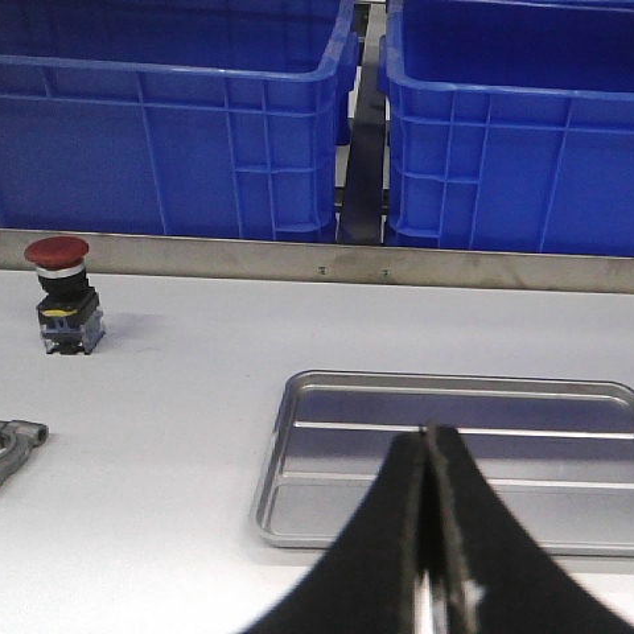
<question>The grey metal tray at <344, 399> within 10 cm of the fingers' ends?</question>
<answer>nope</answer>
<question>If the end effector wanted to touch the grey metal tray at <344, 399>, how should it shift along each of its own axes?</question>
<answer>5.2 cm to the left; 14.1 cm down; 28.3 cm forward</answer>
